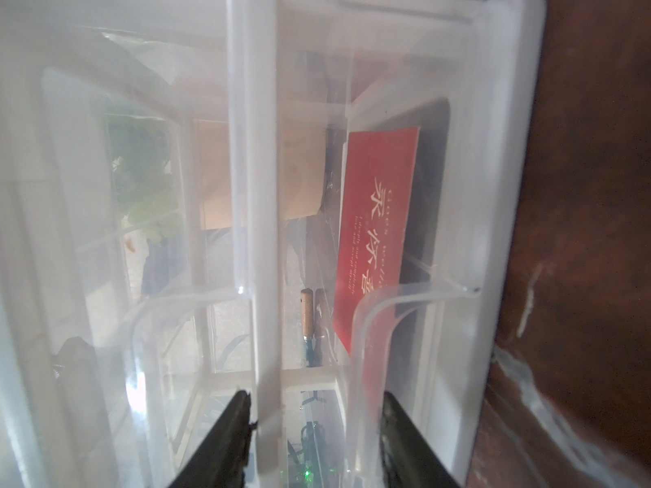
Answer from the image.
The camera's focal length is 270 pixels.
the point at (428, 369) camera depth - 0.11 m
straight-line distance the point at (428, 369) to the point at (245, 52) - 0.12 m
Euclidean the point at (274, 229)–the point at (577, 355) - 0.08 m
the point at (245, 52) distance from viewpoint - 0.06 m
